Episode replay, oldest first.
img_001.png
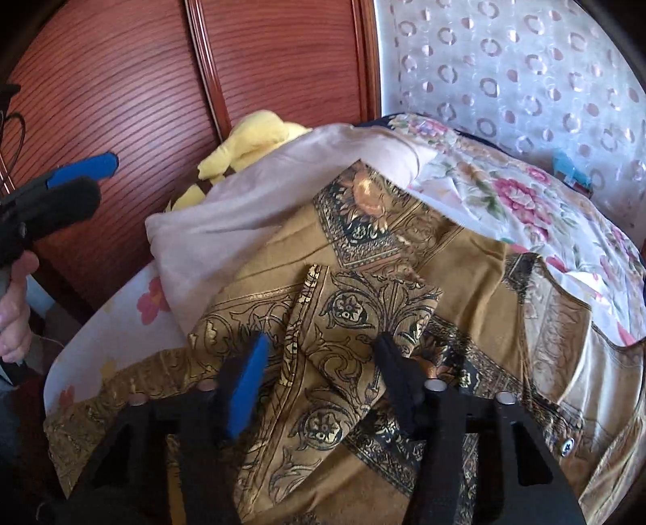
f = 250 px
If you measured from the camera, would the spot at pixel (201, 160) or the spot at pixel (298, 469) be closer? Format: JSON {"result": "spot at pixel (298, 469)"}
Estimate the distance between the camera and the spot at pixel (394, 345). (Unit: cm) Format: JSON {"result_cm": 10}
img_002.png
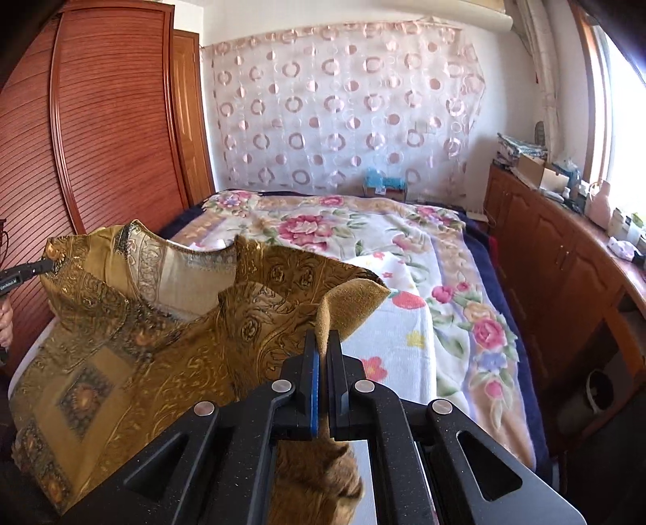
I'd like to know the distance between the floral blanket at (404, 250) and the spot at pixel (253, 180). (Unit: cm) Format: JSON {"result_cm": 168}
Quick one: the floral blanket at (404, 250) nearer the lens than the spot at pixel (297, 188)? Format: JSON {"result": true}
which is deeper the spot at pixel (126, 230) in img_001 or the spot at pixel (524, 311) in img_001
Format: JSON {"result": "spot at pixel (126, 230) in img_001"}
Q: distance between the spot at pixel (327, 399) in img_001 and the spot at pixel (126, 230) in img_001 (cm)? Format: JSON {"result_cm": 77}
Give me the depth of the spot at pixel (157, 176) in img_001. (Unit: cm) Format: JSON {"result_cm": 57}
